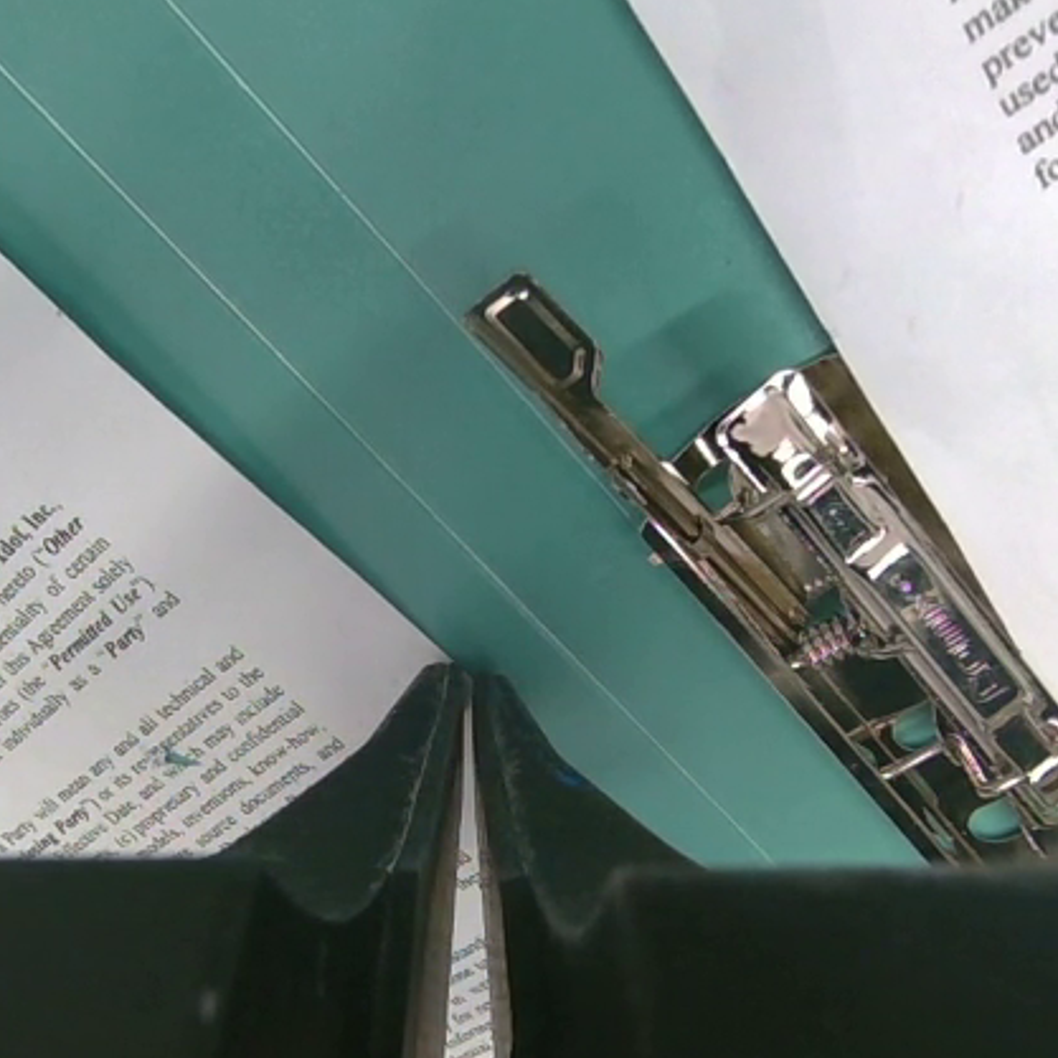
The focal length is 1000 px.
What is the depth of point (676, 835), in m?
0.162
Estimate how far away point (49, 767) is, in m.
0.168
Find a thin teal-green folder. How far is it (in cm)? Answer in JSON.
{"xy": [267, 163], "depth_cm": 11.8}
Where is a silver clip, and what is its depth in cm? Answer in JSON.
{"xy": [835, 577], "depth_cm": 13.1}
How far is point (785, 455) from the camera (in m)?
0.125
